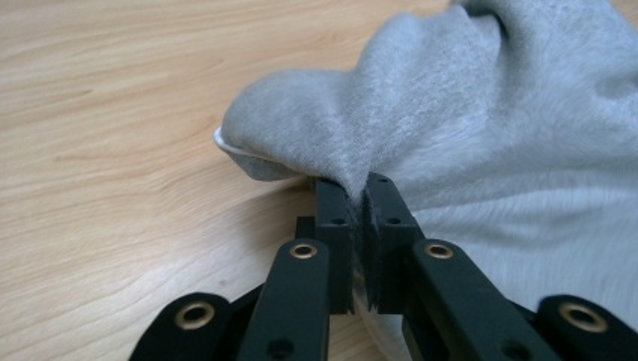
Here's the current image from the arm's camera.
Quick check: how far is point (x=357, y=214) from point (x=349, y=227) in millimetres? 24
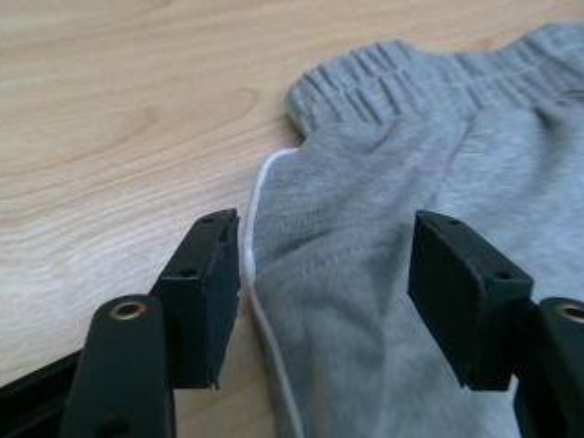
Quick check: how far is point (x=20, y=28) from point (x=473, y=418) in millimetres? 210
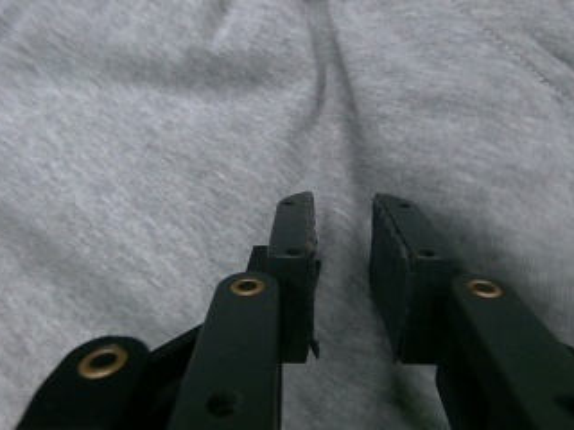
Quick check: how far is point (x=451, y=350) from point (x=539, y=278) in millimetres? 45
